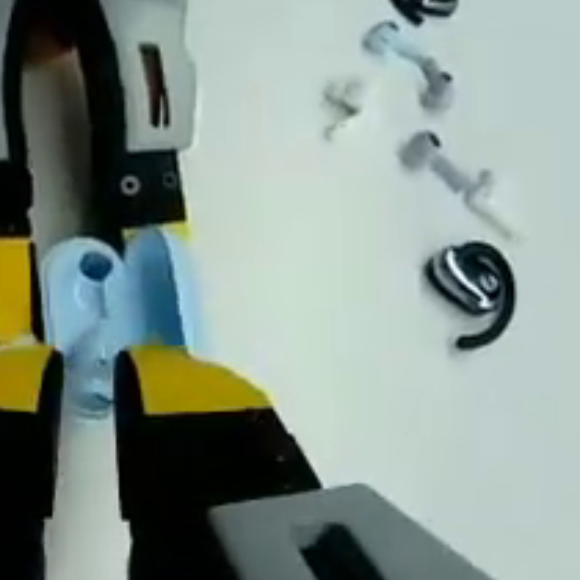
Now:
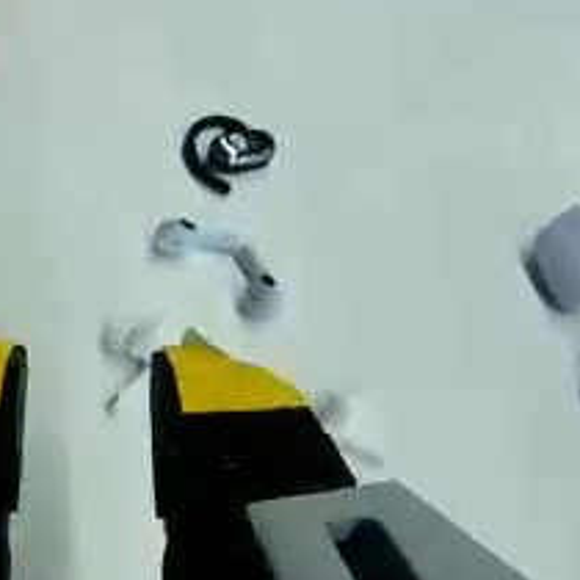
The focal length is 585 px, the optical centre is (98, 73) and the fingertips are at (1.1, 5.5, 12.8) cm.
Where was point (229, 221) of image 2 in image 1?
[420, 40]
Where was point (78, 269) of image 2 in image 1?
[307, 47]
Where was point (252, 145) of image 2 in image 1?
out of view
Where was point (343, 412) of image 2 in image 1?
[493, 185]
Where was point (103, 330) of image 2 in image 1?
[326, 85]
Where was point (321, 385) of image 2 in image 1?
[481, 164]
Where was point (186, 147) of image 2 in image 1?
out of view
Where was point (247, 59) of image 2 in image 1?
out of view
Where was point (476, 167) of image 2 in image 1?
out of view
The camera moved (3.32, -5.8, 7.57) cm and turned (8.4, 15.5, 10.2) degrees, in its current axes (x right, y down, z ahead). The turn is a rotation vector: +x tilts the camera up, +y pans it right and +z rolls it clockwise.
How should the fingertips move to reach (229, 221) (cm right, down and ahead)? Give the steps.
Same point in image 1: (420, 40)
Lens distortion: too large to triangulate
Depth ≈ 23.5 cm
Right of the camera ≈ 5.5 cm
Down from the camera ≈ 6.2 cm
From the fingertips = (right, down, depth) - fingertips = (5.5, 6.2, 23.5) - (1.1, 5.5, 12.8) = (4.4, 0.7, 10.7) cm
Between the fingers? no
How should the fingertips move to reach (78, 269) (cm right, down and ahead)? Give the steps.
Same point in image 1: (307, 47)
Lens distortion: too large to triangulate
Depth ≈ 21.0 cm
Right of the camera ≈ -0.7 cm
Down from the camera ≈ 7.3 cm
From the fingertips = (right, down, depth) - fingertips = (-0.7, 7.3, 21.0) - (1.1, 5.5, 12.8) = (-1.8, 1.8, 8.2) cm
Between the fingers? no
